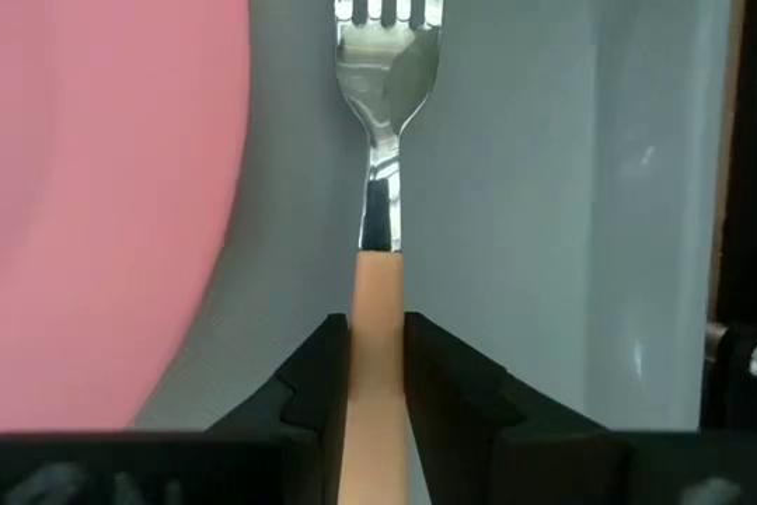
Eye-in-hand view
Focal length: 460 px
Depth estimate for the fork, please.
A. 8 inches
B. 4 inches
C. 2 inches
B
